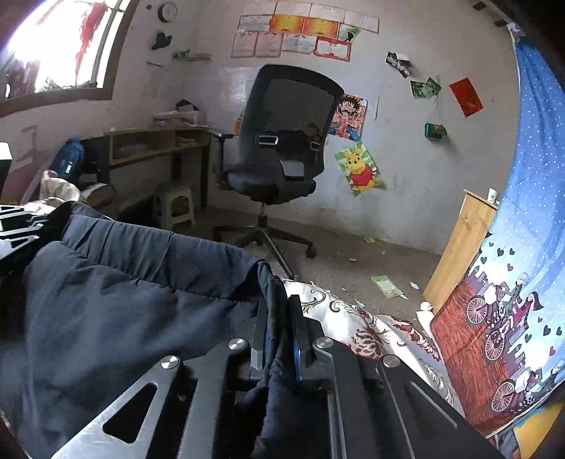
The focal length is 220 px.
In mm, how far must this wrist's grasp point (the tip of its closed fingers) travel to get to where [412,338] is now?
350

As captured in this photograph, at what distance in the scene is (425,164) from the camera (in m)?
1.397

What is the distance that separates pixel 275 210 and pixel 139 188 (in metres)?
1.109

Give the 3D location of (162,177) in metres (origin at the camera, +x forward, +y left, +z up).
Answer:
(1.565, 0.968, 0.569)

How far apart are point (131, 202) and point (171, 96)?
35.71 inches

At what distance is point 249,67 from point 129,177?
1218mm

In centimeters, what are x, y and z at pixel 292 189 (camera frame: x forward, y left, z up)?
(89.5, -5.6, 23.8)

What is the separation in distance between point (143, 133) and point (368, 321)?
1.206 meters

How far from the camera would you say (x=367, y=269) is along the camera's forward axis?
135.0 centimetres

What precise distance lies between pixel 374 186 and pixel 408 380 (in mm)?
1758

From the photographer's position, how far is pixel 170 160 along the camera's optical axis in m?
1.606

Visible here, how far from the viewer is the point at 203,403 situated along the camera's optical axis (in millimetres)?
47

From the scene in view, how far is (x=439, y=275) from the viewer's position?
1.019 metres

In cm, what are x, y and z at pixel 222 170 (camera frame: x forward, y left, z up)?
(90.1, 25.0, 33.3)

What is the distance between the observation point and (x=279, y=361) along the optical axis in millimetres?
78

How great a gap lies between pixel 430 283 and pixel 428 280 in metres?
0.271

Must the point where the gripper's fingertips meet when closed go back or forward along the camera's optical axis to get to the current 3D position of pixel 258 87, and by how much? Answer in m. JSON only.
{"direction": "forward", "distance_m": 0.504}

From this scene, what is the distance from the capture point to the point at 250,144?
781mm

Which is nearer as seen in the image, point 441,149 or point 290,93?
point 290,93

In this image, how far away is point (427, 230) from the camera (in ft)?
5.392

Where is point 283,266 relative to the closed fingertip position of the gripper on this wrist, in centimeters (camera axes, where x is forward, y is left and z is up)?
(96.0, -2.1, -6.9)

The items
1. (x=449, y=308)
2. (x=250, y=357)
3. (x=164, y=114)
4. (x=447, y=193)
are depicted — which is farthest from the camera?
(x=447, y=193)

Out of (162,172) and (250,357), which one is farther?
(162,172)

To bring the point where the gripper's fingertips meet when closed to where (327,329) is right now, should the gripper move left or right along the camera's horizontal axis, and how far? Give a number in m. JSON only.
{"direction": "right", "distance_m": 0.068}

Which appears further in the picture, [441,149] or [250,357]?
[441,149]

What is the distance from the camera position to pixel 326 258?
4.577 feet

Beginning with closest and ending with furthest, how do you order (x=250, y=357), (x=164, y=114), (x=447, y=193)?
1. (x=250, y=357)
2. (x=164, y=114)
3. (x=447, y=193)
